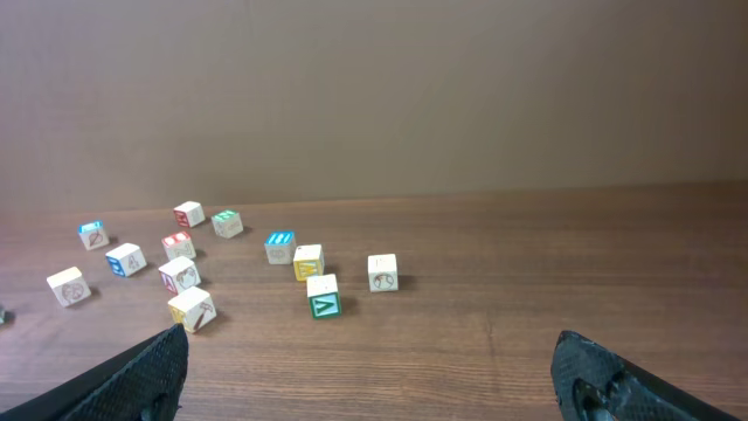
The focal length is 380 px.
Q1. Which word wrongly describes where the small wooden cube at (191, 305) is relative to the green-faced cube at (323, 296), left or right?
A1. right

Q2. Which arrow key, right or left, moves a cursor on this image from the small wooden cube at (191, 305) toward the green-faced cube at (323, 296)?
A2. right

